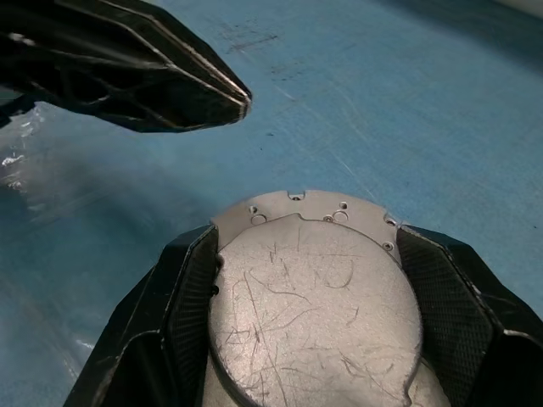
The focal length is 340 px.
1. How far is the motor housing @ <305, 203> from me, looking through this camera? [m]
about 0.114 m
2. Say the depth of the lid @ <314, 314>. [m]
about 0.082 m
3. If I drew a straight line from the spot at <259, 218> to the lid @ <314, 314>, how long would it be? [m]
about 0.039 m
4. What is the distance between the camera and the spot at <30, 312>? [m]
about 0.125 m
